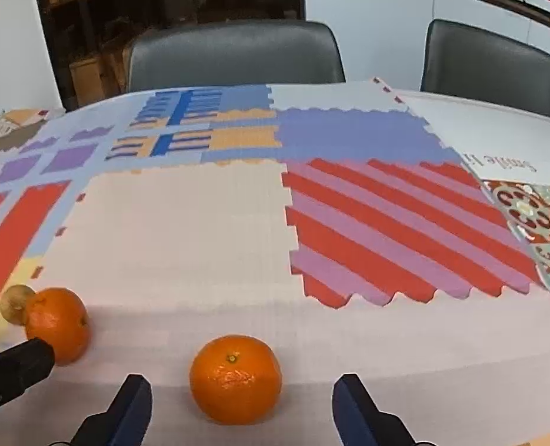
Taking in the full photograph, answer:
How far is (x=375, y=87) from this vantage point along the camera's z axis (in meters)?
0.550

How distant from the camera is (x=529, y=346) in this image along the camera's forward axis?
17.1cm

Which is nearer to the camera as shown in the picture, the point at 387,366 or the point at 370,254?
the point at 387,366

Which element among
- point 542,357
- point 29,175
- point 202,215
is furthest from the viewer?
point 29,175

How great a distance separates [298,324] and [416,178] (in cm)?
19.7

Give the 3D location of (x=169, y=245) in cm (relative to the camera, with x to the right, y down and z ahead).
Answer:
(-7.3, 1.5, 24.2)

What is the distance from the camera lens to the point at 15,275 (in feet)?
0.727

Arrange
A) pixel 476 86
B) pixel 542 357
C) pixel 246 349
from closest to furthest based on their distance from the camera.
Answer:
1. pixel 246 349
2. pixel 542 357
3. pixel 476 86

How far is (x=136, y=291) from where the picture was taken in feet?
0.684

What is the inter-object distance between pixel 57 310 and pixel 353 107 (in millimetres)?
427

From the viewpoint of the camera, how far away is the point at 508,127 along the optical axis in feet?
1.526

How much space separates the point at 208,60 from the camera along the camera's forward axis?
1.856 ft

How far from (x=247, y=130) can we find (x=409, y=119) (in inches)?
8.14

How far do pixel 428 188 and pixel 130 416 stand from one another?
29.3 centimetres

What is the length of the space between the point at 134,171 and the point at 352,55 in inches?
33.82

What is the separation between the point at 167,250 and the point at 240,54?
45.0cm

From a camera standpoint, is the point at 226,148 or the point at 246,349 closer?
the point at 246,349

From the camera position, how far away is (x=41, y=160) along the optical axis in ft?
1.269

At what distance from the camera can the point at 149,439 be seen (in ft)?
0.443

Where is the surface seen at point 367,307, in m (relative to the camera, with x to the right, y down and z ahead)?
(0.053, 0.047, 0.198)

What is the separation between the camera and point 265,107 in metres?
0.463

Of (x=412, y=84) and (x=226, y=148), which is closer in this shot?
(x=226, y=148)

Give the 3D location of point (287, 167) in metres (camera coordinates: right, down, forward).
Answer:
(0.012, -0.050, 0.327)
